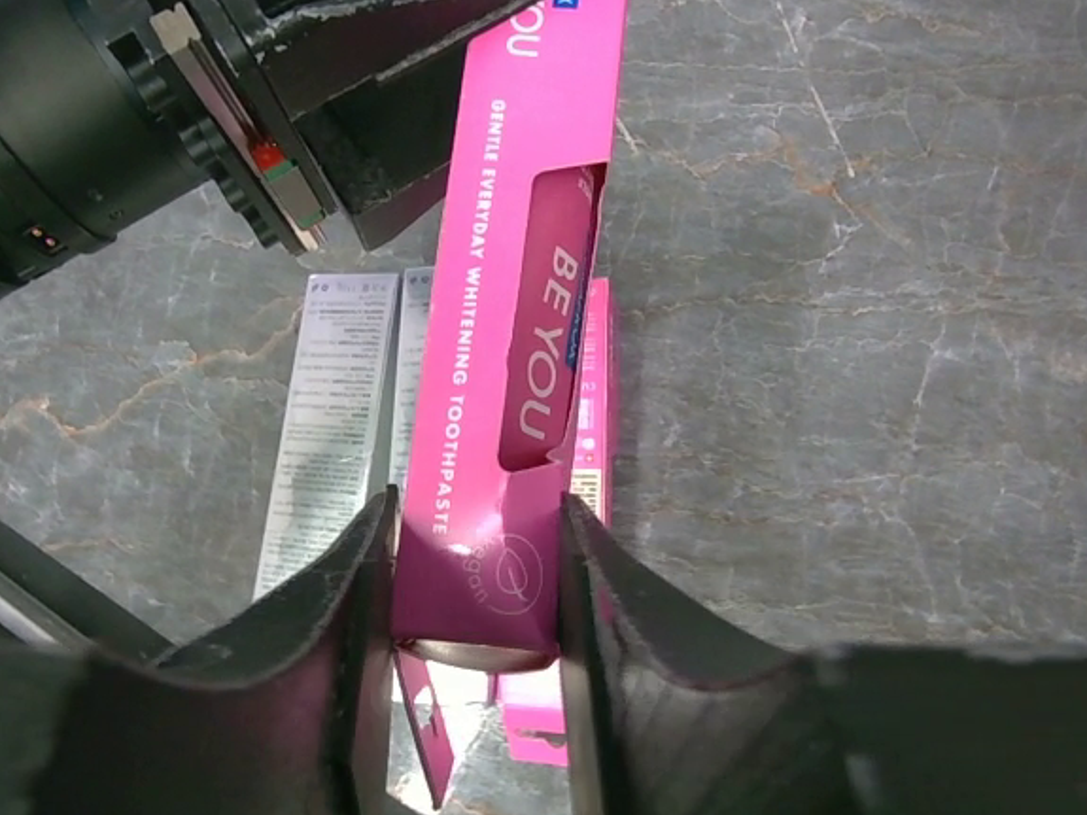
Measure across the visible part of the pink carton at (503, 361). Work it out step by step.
Actual size ≈ 13.3 cm
Opposite edges: (469, 666), (545, 0)
Apparent size = sqrt((545 - 469)^2 + (666 - 0)^2) = 670 px
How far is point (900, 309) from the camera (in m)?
0.28
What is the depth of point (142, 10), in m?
0.14
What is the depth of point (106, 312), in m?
0.40
